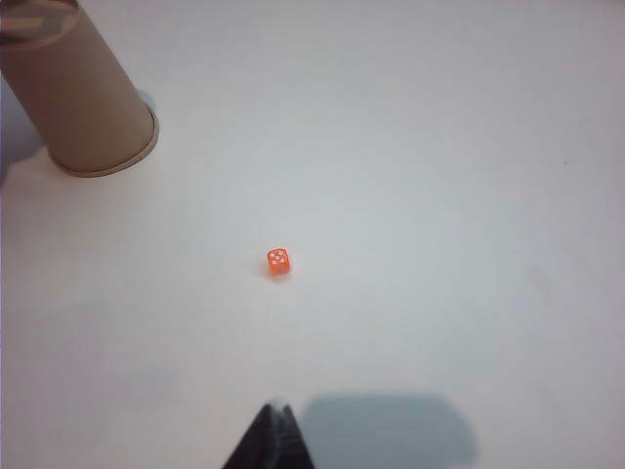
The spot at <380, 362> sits 244 millimetres from the camera.
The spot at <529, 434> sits 227 millimetres from the camera.
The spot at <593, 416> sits 230 millimetres from the camera.
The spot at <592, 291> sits 263 millimetres from the camera.
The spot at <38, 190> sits 297 millimetres from the camera.
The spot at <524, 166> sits 306 millimetres from the camera.
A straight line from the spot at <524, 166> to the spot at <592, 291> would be 93 millimetres long.
